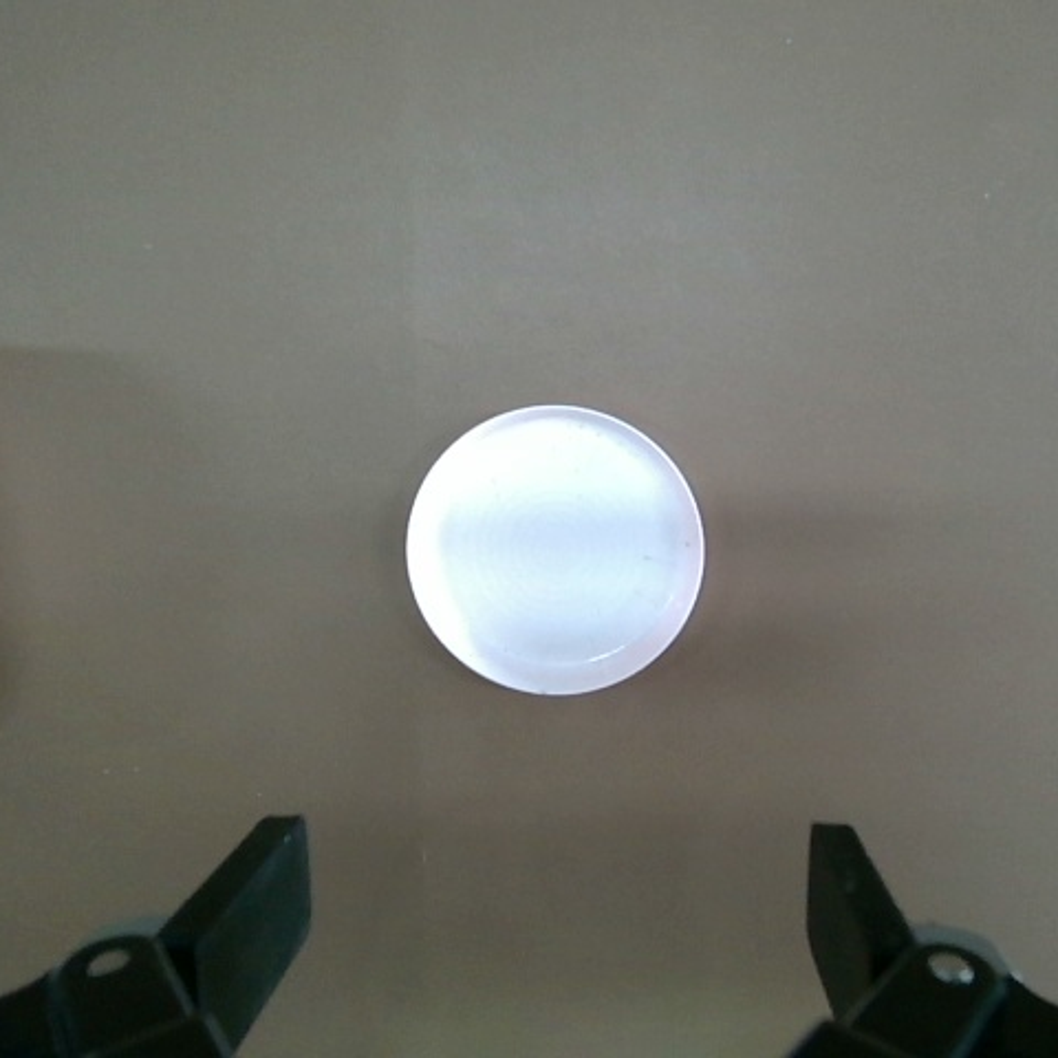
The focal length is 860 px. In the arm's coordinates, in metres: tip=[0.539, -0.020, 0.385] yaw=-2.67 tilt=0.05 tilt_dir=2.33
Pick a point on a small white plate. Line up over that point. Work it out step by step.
Small white plate: at (556, 541)
Where the gripper would land: (590, 526)
Gap right in the picture ≈ -0.022 m
Gap up in the picture ≈ -0.009 m
Picture right, in the arm's axes = (cos(yaw), sin(yaw)) = (cos(-2.67), sin(-2.67)) = (-0.891, -0.454)
Picture up, in the arm's axes = (-sin(yaw), cos(yaw)) = (0.454, -0.891)
Move = gap right * picture right + gap up * picture up = -0.022 * (-0.891, -0.454) + (-0.009) * (0.454, -0.891) = (0.016, 0.018) m
New position = tip + move = (0.539, -0.020) + (0.016, 0.018) = (0.555, -0.002) m
Distance to move = sqrt(0.016^2 + 0.018^2) = 0.024 m
Already lined up (within 0.02 m)? 0.024 >= 0.02, so no
